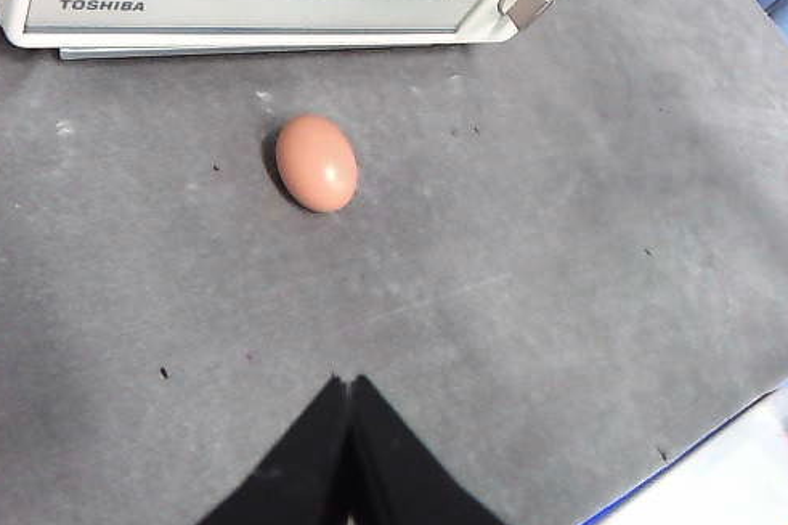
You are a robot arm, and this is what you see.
does the gripper need to shift left to line up with the egg at (315, 156)
=> Yes.
